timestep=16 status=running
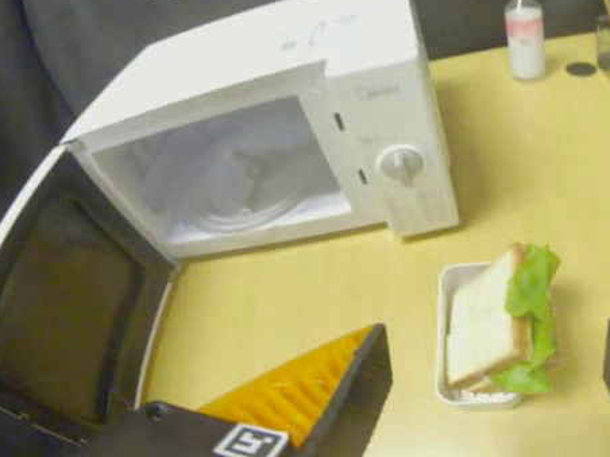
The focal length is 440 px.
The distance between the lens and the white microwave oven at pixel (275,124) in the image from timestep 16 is 68.2 centimetres.
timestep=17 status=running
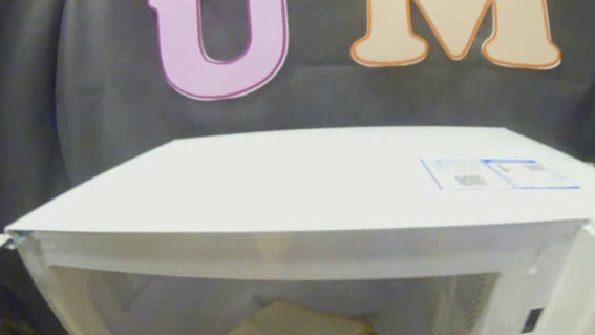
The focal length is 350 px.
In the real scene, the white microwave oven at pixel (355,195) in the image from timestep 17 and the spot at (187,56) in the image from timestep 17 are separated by 53.5 centimetres, point to point.
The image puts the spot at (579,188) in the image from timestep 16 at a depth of 43.5 centimetres.
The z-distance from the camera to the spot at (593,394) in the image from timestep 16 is 29.2 centimetres.
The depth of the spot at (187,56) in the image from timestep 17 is 57.3 centimetres.
